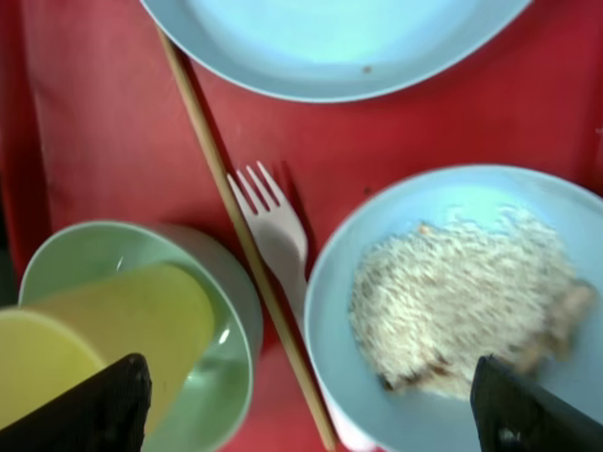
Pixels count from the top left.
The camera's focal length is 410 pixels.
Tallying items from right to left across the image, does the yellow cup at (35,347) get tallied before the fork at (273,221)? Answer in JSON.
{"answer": "no"}
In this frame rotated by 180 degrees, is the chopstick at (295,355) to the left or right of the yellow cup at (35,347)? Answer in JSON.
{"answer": "left"}
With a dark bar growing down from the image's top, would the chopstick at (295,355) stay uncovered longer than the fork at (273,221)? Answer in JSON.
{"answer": "yes"}
